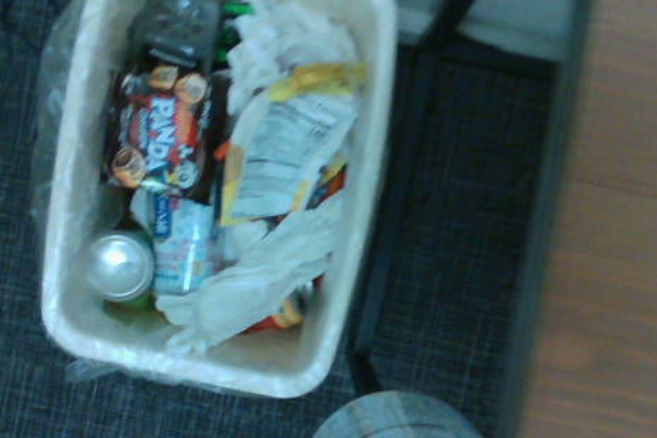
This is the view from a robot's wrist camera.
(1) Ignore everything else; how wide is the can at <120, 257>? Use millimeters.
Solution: around 50 mm
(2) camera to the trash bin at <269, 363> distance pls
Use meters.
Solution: around 0.63 m
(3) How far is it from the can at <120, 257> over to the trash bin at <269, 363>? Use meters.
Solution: around 0.14 m
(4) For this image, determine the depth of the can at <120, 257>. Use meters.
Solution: around 0.65 m
